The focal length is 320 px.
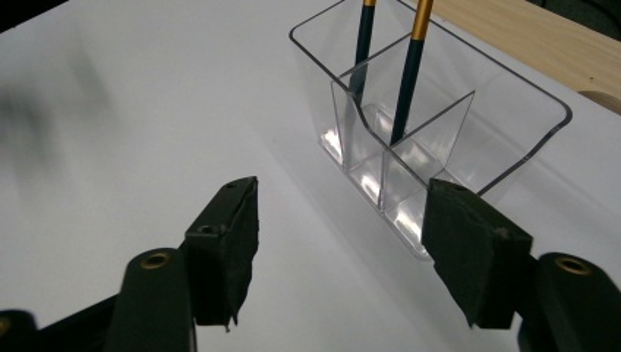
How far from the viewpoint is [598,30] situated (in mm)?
1307

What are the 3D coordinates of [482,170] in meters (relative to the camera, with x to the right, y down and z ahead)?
(0.118, -0.004, 0.218)

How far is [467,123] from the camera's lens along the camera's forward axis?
0.19 metres

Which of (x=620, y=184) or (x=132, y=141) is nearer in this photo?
(x=620, y=184)

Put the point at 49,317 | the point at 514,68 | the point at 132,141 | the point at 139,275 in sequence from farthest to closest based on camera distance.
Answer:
the point at 132,141 → the point at 514,68 → the point at 49,317 → the point at 139,275

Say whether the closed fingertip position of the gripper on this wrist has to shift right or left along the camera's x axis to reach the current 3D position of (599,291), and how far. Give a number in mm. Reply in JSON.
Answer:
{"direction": "right", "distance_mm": 43}

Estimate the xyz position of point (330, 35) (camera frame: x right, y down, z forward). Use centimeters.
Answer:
(1.2, -8.5, 19.2)

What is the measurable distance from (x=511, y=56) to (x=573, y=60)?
2.03 inches

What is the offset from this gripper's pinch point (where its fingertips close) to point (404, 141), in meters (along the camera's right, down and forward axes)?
(0.038, -0.024, 0.045)

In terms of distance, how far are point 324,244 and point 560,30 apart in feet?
1.06

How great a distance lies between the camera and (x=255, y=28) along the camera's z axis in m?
0.35

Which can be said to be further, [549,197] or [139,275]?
[549,197]

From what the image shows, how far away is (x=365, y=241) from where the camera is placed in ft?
0.71

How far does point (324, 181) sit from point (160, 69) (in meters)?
0.24

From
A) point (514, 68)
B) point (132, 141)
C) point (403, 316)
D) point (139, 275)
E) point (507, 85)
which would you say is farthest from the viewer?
point (132, 141)

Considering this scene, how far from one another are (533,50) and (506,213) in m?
0.20

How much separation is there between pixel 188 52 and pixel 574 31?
1.311ft

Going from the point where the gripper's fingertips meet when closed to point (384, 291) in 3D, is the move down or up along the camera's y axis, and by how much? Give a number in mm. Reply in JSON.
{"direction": "down", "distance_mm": 66}

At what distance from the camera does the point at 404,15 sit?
179mm

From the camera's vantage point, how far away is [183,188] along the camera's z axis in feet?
0.87

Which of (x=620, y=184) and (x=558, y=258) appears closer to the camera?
(x=558, y=258)

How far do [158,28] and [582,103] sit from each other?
0.44 meters

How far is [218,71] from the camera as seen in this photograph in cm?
33.0

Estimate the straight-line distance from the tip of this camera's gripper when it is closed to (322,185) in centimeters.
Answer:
13.1

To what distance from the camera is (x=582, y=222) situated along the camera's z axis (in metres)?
0.20

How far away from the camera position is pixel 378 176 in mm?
191

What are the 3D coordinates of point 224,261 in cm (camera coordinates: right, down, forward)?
(-1.9, 1.9, 6.9)
